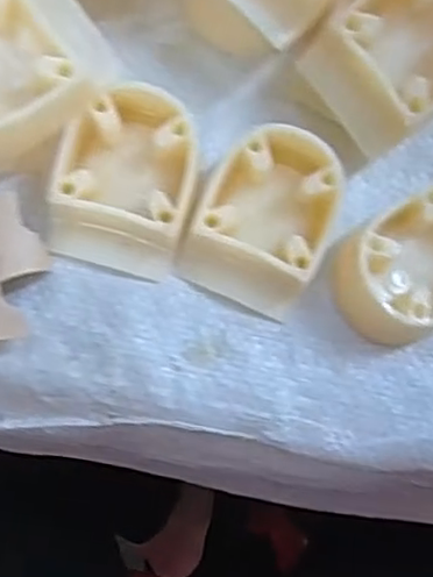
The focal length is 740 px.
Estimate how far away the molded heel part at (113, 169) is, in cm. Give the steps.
Edges: (147, 83), (94, 265)
Actual size ≈ 6.6 cm
Size in pixels = sqrt((147 - 94)^2 + (265 - 83)^2) = 190 px
Distance = focal length * actual size / size in pixels = 740 * 6.6 / 190 = 25.7 cm
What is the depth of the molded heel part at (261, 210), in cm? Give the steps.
Edges: (305, 130), (229, 300)
Actual size ≈ 6.6 cm
Size in pixels = sqrt((305 - 229)^2 + (300 - 130)^2) = 186 px
Distance = focal length * actual size / size in pixels = 740 * 6.6 / 186 = 26.3 cm
